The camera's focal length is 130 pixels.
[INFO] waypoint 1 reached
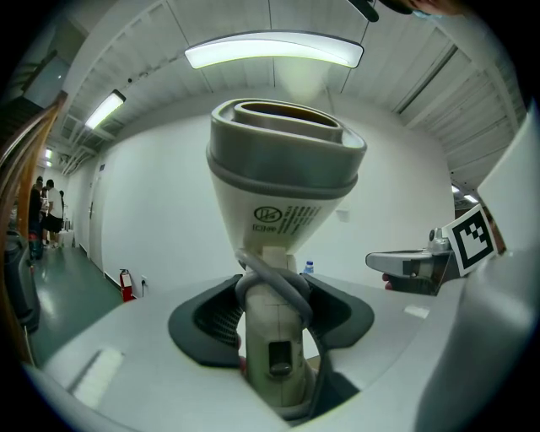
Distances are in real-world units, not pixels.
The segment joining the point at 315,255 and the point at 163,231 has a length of 1.347 m.
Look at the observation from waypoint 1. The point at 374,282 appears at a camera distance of 0.803 m.
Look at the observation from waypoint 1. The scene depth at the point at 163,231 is 0.991 m.
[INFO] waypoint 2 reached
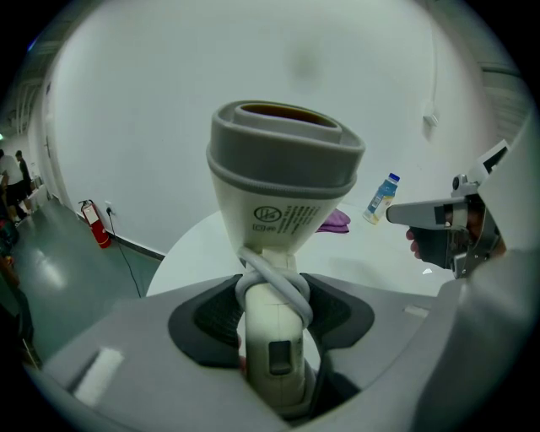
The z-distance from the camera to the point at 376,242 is 0.318 m.
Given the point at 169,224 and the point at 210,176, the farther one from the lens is the point at 169,224.
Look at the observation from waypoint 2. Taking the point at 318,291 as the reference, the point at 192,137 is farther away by 0.311 m.
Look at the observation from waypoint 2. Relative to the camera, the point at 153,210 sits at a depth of 0.571 m.
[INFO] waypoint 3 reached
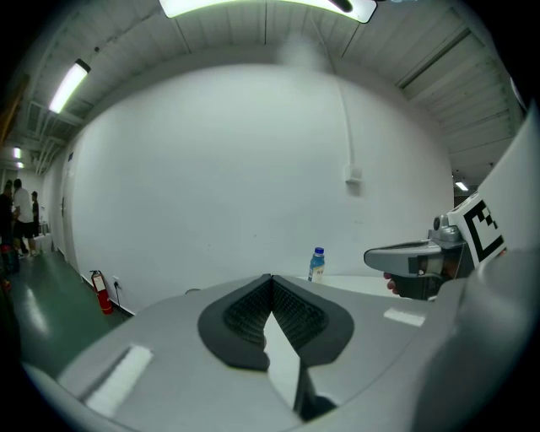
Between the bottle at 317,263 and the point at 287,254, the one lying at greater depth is the point at 287,254.
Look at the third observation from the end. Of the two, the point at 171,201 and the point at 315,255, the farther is the point at 171,201.
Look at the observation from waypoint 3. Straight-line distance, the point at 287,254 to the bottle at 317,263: 0.177 m.
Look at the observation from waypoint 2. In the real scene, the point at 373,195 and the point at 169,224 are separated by 1.081 m, point to point.
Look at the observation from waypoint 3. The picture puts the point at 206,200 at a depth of 0.645 m.
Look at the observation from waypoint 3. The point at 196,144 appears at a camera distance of 0.635 m.
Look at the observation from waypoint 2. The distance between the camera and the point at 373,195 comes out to 0.500 m.
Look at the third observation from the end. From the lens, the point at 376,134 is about 0.913 m away.
